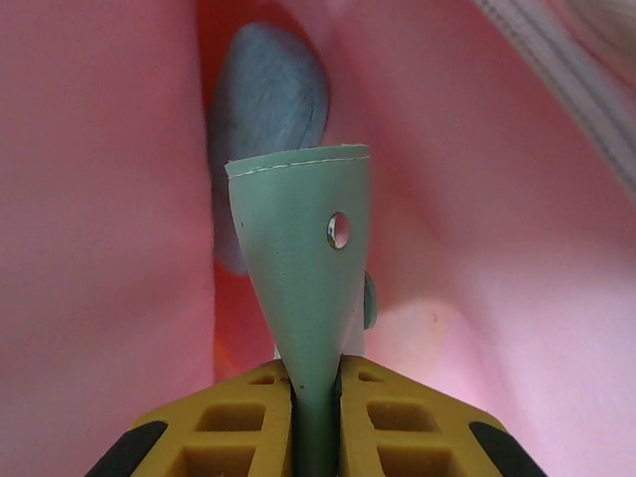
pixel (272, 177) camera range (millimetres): 69
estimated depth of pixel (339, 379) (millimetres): 82
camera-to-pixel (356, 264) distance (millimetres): 78
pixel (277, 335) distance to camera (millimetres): 77
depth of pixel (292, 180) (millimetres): 69
